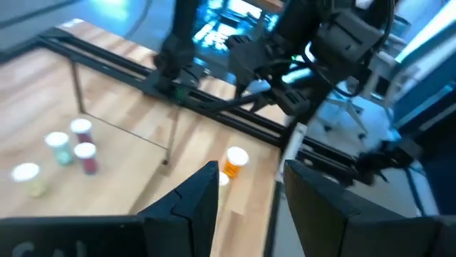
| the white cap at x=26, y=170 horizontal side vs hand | left |
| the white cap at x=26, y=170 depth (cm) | 31.7 |
